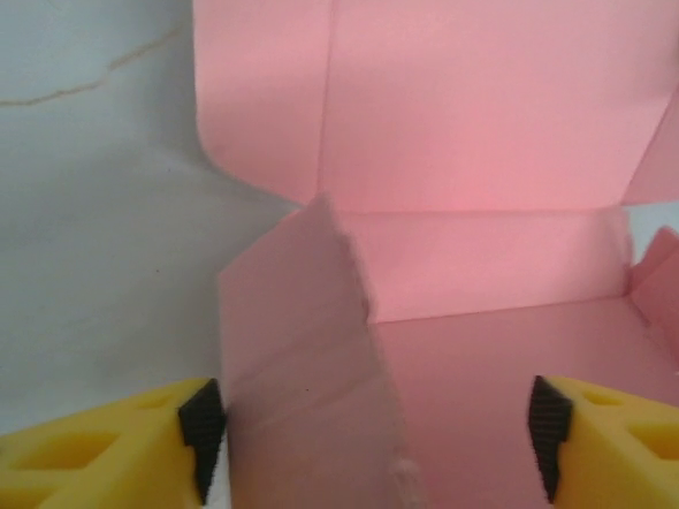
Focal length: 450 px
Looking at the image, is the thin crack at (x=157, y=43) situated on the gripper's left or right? left
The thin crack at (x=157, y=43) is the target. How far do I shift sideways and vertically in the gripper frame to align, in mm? left by 71 mm, up by 64 mm
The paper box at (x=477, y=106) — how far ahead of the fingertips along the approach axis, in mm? 97 mm
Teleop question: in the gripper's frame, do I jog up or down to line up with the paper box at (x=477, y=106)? up
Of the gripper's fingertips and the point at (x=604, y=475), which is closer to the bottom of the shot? the point at (x=604, y=475)
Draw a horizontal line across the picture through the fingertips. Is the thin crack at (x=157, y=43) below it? no
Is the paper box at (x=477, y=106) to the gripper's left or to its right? right
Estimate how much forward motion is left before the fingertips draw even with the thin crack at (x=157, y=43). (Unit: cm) 8.8 cm
